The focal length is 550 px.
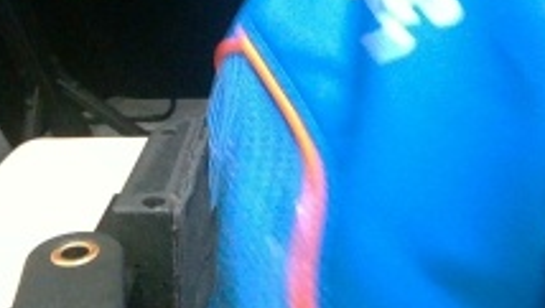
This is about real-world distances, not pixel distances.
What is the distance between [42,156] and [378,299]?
2.060ft

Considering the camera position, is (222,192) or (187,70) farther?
(187,70)

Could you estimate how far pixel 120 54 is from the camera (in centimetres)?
158.1

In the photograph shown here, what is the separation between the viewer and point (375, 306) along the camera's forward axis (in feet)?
0.23

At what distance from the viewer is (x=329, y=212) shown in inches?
3.02

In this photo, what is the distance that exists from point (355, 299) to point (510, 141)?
0.03 meters

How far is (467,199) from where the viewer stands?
0.07 meters

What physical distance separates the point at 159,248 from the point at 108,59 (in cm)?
161.5

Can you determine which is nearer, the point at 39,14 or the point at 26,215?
the point at 26,215

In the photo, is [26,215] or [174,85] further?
[174,85]

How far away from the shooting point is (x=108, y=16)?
4.882 feet

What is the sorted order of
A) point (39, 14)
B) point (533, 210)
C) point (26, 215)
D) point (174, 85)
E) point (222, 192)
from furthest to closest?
point (174, 85)
point (39, 14)
point (26, 215)
point (222, 192)
point (533, 210)

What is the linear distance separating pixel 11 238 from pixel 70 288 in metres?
0.51

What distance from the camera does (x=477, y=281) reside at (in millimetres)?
67

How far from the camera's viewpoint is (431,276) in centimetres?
6.8

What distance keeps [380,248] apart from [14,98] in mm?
1628

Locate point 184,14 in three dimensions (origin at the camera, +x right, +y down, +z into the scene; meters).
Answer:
(-0.230, -0.367, 1.436)

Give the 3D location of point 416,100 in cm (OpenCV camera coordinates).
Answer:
(1.8, -0.7, 7.1)

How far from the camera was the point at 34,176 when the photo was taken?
1.972ft

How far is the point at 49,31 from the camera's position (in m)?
1.52

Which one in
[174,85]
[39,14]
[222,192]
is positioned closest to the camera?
[222,192]

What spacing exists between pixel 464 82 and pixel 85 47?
162.1cm

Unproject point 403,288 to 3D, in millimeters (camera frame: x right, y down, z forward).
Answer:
(16, 17, 69)
